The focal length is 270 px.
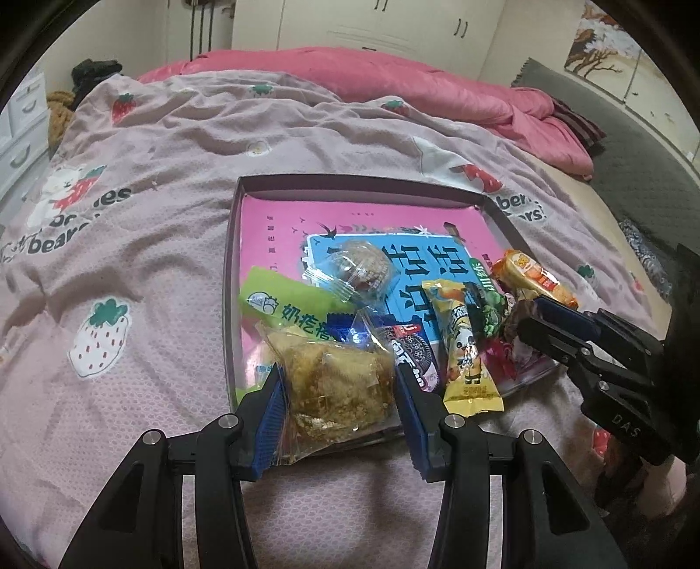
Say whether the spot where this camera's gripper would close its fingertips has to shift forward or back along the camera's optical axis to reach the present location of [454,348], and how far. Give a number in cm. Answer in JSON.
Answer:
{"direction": "forward", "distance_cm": 2.7}

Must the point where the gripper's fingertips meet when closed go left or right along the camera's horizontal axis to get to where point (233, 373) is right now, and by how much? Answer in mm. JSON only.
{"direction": "left", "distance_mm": 58}

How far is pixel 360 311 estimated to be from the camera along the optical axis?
0.572 feet

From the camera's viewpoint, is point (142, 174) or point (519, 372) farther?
point (142, 174)

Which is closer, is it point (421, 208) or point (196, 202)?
point (196, 202)

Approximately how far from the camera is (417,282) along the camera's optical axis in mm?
225

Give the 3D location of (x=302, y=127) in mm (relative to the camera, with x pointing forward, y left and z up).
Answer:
(328, 61, 247)

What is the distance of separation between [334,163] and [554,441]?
0.375 m

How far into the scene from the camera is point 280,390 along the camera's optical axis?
0.330 ft

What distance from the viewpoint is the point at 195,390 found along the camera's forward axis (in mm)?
140

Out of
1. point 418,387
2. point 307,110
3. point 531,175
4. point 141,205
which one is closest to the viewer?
point 418,387

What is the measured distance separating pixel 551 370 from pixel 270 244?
0.254 meters

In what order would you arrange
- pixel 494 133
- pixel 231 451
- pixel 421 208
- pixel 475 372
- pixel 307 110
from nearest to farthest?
pixel 231 451, pixel 475 372, pixel 421 208, pixel 307 110, pixel 494 133

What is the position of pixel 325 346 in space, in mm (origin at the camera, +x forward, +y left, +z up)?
(116, 8, -20)

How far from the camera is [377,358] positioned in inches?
4.83

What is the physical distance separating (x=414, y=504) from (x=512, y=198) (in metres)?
0.408

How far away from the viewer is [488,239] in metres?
0.287

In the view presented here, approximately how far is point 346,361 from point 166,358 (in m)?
0.122

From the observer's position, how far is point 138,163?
218 millimetres

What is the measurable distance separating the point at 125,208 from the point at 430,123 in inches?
20.70

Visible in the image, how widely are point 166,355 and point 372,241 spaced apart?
0.194 meters

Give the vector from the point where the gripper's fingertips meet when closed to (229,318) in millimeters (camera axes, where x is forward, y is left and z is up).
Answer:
(15, 66, 24)

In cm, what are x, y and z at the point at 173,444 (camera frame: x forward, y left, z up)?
(6.5, 5.6, -4.7)

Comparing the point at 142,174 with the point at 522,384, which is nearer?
the point at 522,384

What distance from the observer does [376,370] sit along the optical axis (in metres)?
0.117

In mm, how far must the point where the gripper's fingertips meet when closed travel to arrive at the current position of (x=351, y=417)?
28

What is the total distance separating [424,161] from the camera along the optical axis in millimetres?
346
